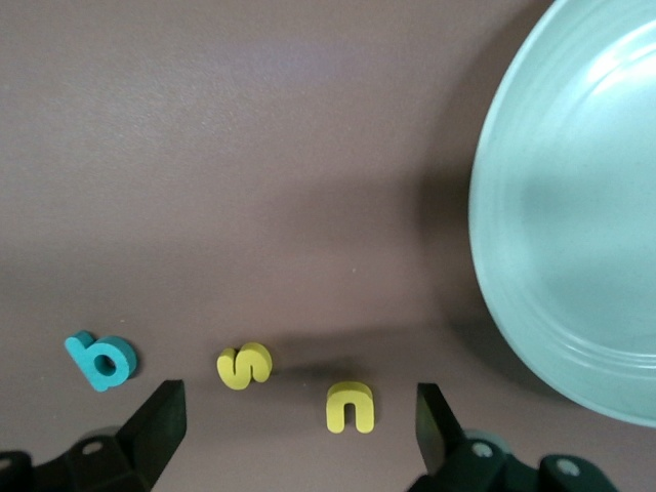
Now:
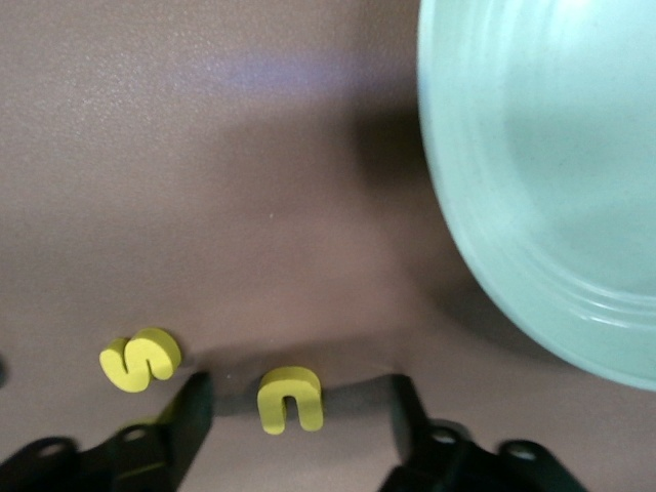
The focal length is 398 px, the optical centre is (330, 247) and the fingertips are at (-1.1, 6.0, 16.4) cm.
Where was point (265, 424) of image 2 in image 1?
[329, 425]
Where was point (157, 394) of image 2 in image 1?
[253, 393]
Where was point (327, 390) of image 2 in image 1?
[378, 401]
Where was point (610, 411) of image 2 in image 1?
[595, 438]
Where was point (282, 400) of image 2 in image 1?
[344, 406]
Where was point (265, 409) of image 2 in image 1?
[331, 413]
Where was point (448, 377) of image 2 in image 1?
[469, 400]
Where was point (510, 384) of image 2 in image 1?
[517, 410]
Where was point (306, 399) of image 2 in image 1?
[363, 407]
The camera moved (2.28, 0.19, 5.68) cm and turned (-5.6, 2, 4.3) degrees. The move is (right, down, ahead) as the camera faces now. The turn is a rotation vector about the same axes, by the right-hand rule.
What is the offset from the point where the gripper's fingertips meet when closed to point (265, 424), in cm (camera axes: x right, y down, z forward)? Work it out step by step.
Match in image 1: (329, 425)
Lens distortion: small
Without the rotation = (329, 425) rotated by (5.6, -2, -4.3) degrees = (327, 380)
Shift in x = 327 - 265 = 62 px
Pixels from centre = 327 - 330 = -3 px
Depth = (focal length × move right - pixels from centre × move ahead) / shift = (398 × 2.28 - (-3) × 5.68) / 62 = (907.44 - (-17.04)) / 62 = 924.48 / 62 = 14.9 cm
Right of the camera = (x - centre x) × depth / focal length = (265 - 330) × 14.9 / 398 = -2.4 cm
Down from the camera = (y - centre y) × depth / focal length = (424 - 247) × 14.9 / 398 = 6.6 cm
Offset = (right, down, depth) - fingertips = (-2.4, 6.6, 14.9) - (-1.1, 6.0, 16.4) = (-1.3, 0.6, -1.5) cm
Between the fingers? yes
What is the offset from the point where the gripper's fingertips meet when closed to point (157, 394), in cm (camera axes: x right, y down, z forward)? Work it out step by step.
Match in image 1: (253, 393)
Lens distortion: small
Without the rotation = (253, 393) rotated by (5.6, -2, -4.3) degrees = (251, 357)
Shift in x = 251 - 157 = 94 px
Pixels from centre = 251 - 330 = -79 px
Depth = (focal length × move right - pixels from centre × move ahead) / shift = (398 × 2.28 - (-79) × 5.68) / 94 = (907.44 - (-448.72)) / 94 = 1356.16 / 94 = 14.4 cm
Right of the camera = (x - centre x) × depth / focal length = (157 - 330) × 14.4 / 398 = -6.3 cm
Down from the camera = (y - centre y) × depth / focal length = (394 - 247) × 14.4 / 398 = 5.3 cm
Offset = (right, down, depth) - fingertips = (-6.3, 5.3, 14.4) - (-1.1, 6.0, 16.4) = (-5.2, -0.7, -2.0) cm
Between the fingers? no
